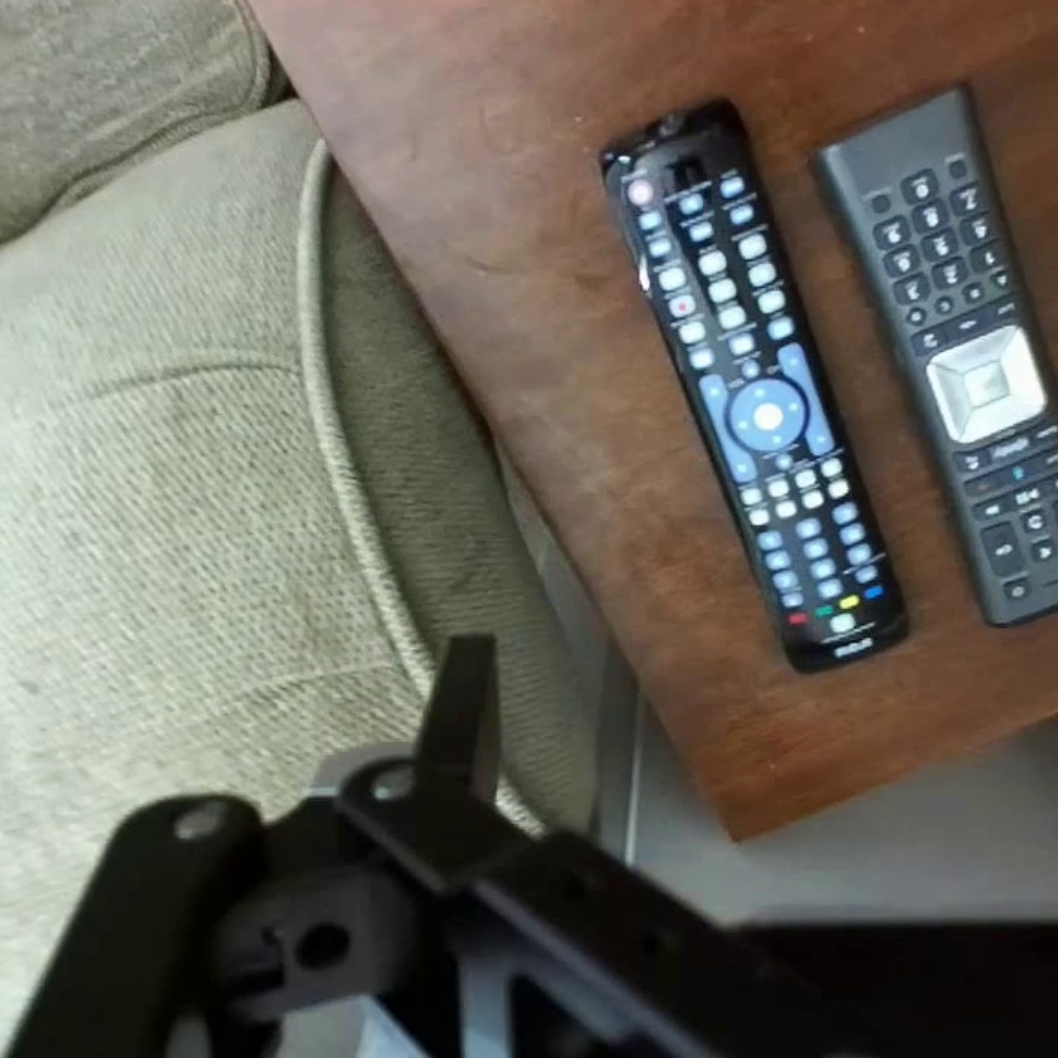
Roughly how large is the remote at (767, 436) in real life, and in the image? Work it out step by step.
Actual size ≈ 20.8 cm
Opposite edges: (661, 119), (843, 661)
Apparent size = √((843 − 661)² + (661 − 119)²) = 572 px
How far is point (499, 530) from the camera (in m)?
0.404
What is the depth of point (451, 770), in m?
0.121
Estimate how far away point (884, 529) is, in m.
0.427
